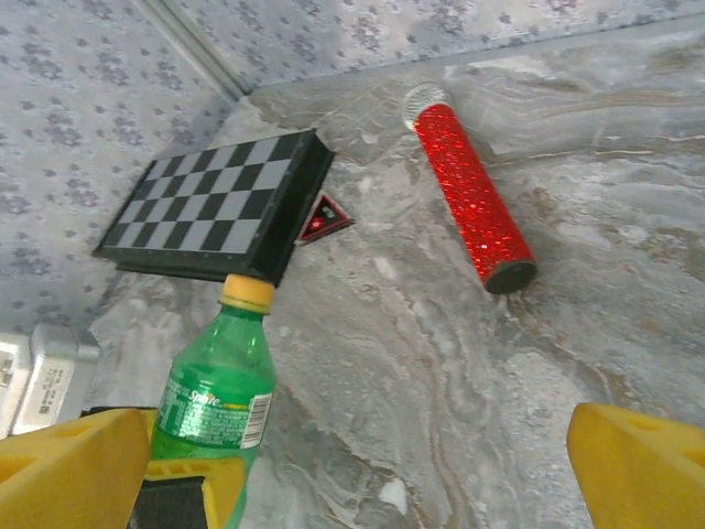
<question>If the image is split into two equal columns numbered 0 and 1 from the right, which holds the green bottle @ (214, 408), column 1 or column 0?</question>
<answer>Column 1.</answer>
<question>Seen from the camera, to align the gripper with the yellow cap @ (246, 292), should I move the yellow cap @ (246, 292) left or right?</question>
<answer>Right.</answer>
